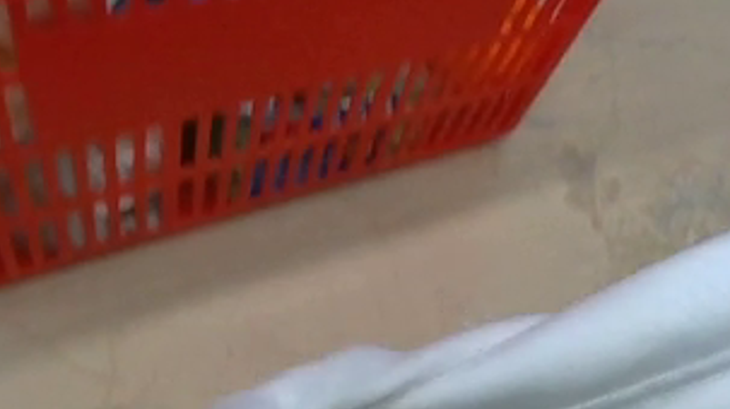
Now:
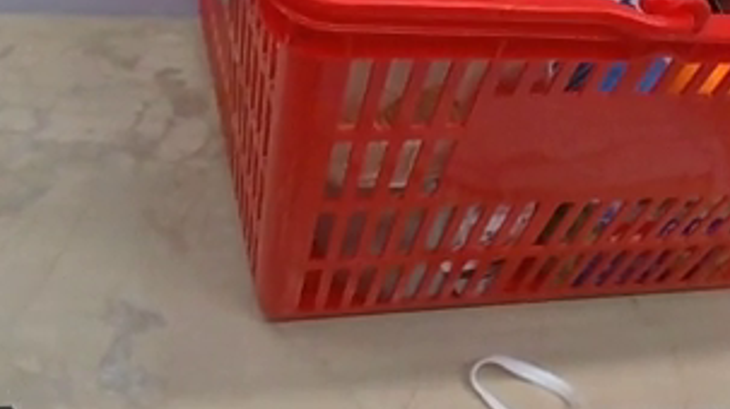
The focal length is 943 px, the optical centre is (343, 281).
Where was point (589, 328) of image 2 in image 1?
[287, 225]
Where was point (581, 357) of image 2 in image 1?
[283, 255]
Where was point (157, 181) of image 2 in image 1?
out of view
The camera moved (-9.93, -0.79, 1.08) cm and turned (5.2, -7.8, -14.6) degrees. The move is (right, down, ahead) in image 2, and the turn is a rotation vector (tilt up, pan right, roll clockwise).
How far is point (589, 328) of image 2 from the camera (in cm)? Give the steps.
In image 1: (287, 225)
Lens distortion: small
With the camera's turn undone = (287, 225) rotated by (-5.2, 7.8, 14.6) degrees = (419, 314)
Parallax in x = 419 - 589 = -170 px
Pixels from centre = 419 - 343 = 76 px
Depth = (focal length * move right - pixels from centre * move ahead) / parallax = (943 * (-9.93) - 76 * 1.08) / (-170) = (-9363.99 - 82.08) / (-170) = -9446.07 / (-170) = 55.6 cm
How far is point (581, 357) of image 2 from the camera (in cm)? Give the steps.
In image 1: (283, 255)
Lens distortion: small
With the camera's turn undone = (283, 255) rotated by (-5.2, 7.8, 14.6) degrees = (408, 342)
Parallax in x = 408 - 581 = -173 px
Pixels from centre = 408 - 343 = 65 px
Depth = (focal length * move right - pixels from centre * move ahead) / parallax = (943 * (-9.93) - 65 * 1.08) / (-173) = (-9363.99 - 70.2) / (-173) = -9434.19 / (-173) = 54.5 cm
